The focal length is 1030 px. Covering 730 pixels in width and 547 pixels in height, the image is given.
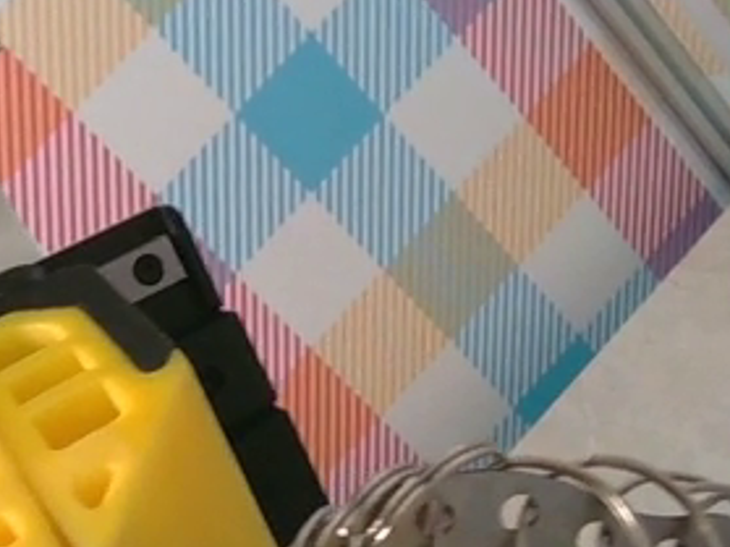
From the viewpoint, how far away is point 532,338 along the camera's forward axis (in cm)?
91.1

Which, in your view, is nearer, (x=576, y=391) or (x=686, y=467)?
(x=686, y=467)

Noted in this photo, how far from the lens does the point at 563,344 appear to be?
92.3cm

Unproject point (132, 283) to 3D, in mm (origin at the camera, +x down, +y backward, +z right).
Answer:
(2, -184, -43)

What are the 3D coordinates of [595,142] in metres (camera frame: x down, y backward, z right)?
(-0.109, -0.917, 0.192)

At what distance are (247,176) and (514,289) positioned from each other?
253 millimetres

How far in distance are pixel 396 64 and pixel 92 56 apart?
241 mm

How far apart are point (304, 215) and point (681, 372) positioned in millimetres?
304

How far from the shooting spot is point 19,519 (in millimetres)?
104

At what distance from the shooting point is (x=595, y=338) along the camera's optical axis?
3.068ft

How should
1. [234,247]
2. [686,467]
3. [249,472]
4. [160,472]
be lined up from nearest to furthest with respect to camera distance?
[160,472]
[249,472]
[686,467]
[234,247]

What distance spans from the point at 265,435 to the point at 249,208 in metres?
0.63

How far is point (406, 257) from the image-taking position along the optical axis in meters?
0.86

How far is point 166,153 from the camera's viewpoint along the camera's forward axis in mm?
780

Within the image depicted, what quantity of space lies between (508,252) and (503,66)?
0.15 metres

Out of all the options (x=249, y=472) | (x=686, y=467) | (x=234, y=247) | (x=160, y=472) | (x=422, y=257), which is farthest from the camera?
(x=422, y=257)

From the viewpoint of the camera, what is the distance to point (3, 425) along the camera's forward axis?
0.392ft

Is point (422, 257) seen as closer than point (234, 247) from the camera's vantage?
No

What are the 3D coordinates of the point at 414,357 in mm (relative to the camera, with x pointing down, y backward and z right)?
(71, -871, 39)

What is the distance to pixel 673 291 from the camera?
852mm

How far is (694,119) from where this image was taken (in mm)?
926

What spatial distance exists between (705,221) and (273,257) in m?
0.40
